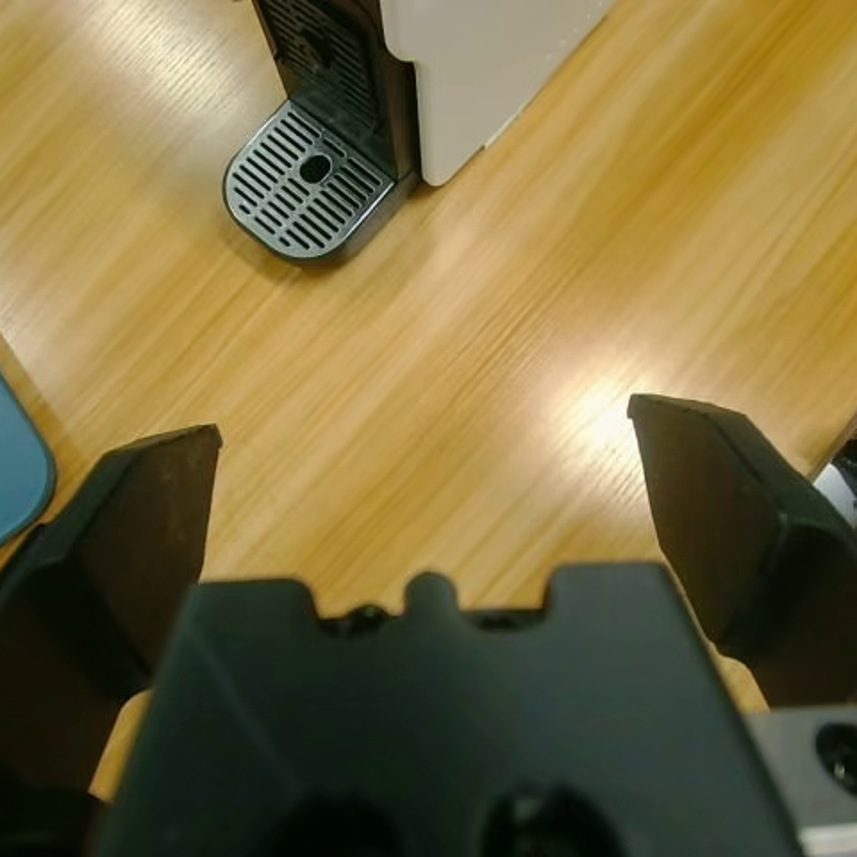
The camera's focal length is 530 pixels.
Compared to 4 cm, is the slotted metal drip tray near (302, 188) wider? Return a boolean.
True
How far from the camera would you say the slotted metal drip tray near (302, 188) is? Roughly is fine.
30 cm.
